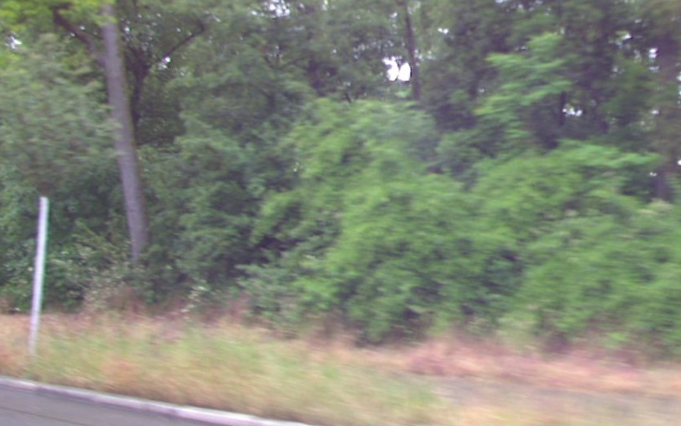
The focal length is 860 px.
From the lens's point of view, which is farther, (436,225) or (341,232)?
(341,232)

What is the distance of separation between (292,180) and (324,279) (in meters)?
4.36

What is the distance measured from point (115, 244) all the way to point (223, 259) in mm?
7725

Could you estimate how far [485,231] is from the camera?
1496 cm

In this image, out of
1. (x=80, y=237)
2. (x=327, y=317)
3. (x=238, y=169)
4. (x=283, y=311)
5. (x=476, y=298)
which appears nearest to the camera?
(x=476, y=298)

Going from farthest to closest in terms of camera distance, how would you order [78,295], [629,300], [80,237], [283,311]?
[80,237], [78,295], [283,311], [629,300]

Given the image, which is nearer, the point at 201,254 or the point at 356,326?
the point at 356,326

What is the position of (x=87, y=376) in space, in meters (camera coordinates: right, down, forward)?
(-2.94, 1.88, 10.57)

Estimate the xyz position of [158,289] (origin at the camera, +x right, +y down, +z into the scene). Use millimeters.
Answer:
(-4627, 1949, 23059)

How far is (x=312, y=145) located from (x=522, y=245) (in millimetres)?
4834

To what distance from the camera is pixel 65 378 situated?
35.2 ft

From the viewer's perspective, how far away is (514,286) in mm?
14336

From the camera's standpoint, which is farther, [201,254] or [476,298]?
[201,254]

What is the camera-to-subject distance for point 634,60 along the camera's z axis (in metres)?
20.2

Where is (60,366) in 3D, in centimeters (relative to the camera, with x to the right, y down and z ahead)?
(-332, 180, 1084)

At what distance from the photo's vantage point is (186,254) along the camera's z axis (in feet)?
75.9

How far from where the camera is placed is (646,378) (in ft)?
34.3

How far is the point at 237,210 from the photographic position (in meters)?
21.0

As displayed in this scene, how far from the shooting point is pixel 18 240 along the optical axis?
3057 centimetres

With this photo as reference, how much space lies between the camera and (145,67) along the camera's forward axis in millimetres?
31961

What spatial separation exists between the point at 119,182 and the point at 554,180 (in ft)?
57.1

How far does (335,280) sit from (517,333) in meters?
3.32

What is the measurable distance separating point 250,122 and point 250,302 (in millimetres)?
6165
